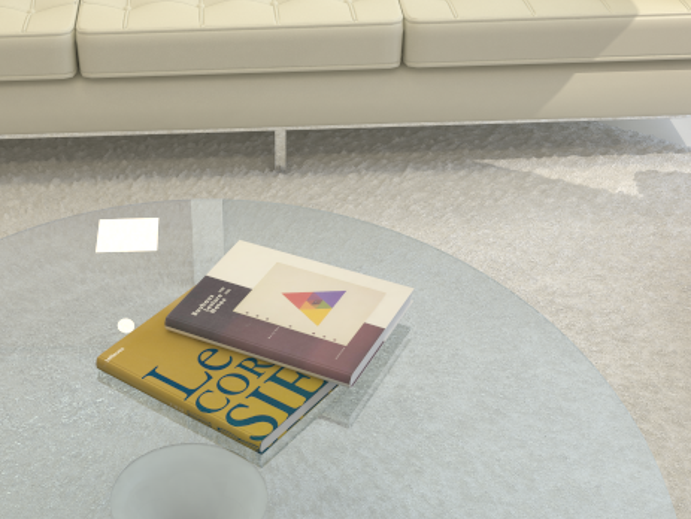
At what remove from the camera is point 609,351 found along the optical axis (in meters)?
2.80

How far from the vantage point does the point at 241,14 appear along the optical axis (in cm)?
314

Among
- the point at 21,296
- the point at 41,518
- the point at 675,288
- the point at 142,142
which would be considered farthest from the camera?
the point at 142,142

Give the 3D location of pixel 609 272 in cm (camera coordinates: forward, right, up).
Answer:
(304, 58, -3)

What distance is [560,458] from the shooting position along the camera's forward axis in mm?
1945

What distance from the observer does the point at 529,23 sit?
10.3ft

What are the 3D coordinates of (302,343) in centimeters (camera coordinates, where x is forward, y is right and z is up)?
(206, -7, -13)

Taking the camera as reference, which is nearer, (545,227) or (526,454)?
(526,454)

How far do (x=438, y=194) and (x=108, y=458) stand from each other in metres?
1.57

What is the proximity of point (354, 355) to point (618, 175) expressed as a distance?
154cm

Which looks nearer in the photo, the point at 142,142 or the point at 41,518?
the point at 41,518

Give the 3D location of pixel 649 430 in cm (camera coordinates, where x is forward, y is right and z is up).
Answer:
(260, 57, -32)

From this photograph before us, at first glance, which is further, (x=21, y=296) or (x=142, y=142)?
(x=142, y=142)

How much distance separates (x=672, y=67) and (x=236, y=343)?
165 cm

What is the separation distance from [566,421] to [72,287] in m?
0.85

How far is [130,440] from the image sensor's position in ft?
6.36

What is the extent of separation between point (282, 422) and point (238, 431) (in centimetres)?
7

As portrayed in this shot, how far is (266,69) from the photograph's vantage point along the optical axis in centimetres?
315

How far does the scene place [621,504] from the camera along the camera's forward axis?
73.7 inches

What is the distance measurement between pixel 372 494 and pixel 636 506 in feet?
1.17

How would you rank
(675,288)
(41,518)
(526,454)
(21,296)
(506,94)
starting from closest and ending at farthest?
(41,518) < (526,454) < (21,296) < (675,288) < (506,94)

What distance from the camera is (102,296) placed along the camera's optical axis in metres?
2.24

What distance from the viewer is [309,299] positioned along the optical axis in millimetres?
2156
